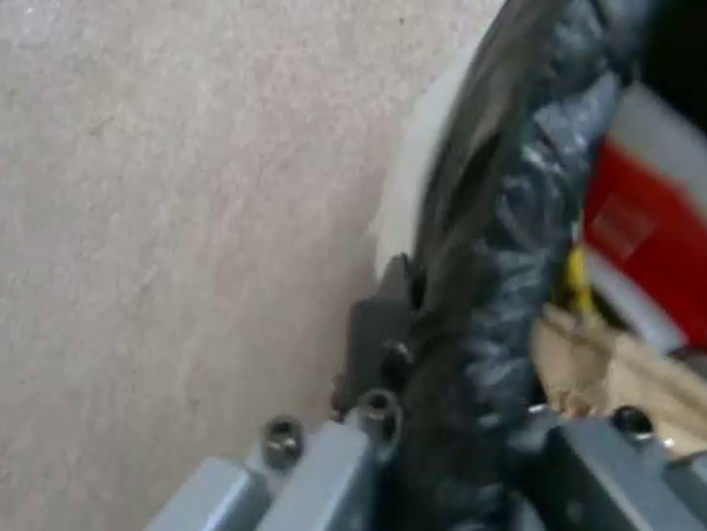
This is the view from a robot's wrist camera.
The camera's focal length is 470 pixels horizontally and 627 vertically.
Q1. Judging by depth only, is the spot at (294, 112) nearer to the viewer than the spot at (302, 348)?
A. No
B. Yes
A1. A

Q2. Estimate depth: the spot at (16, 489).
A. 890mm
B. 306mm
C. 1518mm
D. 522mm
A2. B

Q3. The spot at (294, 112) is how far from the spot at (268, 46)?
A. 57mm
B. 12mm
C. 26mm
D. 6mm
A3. A

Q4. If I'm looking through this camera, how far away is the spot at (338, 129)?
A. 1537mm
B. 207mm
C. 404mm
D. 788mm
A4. C

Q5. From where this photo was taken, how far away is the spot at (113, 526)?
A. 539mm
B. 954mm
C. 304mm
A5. C

